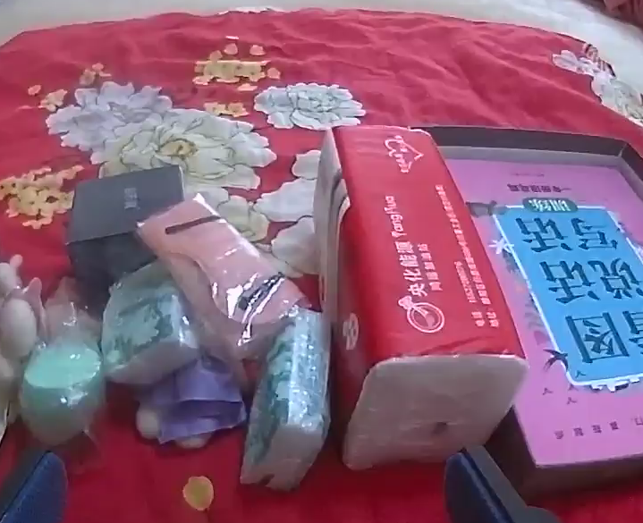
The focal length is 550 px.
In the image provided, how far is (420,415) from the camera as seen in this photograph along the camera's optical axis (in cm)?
23.5

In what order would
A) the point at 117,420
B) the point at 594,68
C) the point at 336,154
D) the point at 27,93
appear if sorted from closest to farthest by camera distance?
the point at 117,420
the point at 336,154
the point at 27,93
the point at 594,68

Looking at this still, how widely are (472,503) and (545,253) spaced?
31.2cm

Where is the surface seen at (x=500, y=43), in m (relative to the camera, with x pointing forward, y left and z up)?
(0.675, -0.244, 0.293)

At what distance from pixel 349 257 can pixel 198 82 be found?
40.6cm

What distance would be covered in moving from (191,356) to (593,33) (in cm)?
90.2

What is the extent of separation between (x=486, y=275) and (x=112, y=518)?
0.700 feet

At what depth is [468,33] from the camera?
682 millimetres

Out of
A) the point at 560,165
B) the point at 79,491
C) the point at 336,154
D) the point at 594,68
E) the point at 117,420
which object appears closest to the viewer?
the point at 79,491

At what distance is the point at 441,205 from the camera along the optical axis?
0.28 m

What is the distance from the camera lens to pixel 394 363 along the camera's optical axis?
0.689 ft

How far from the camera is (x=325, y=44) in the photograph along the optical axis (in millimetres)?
645

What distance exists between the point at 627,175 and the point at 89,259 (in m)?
0.46

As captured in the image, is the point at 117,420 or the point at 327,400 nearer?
the point at 327,400

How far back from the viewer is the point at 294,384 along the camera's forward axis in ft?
0.77

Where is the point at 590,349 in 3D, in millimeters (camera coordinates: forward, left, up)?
(315, -170, -51)

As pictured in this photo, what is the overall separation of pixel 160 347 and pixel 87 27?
62.3cm

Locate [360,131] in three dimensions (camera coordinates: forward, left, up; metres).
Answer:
(0.328, -0.024, 0.078)

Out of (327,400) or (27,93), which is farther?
(27,93)

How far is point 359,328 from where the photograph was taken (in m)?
0.23

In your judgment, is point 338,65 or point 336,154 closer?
point 336,154

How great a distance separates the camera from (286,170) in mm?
448

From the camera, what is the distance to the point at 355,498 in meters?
0.25
